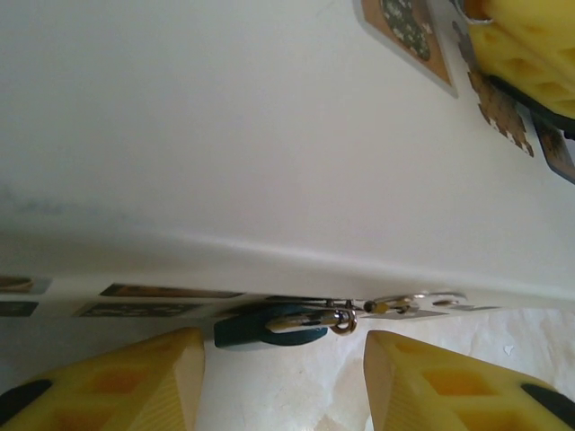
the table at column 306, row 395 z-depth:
131 millimetres.
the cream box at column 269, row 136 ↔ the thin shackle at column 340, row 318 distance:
51 millimetres.
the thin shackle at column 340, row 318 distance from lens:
78 millimetres.
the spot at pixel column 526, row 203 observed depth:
92 millimetres.
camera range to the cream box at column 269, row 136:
41 millimetres.
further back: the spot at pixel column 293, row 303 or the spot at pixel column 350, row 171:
The spot at pixel column 293, row 303.
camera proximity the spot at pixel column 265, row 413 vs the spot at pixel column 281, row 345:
The spot at pixel column 281, row 345.
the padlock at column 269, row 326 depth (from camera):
84 millimetres.
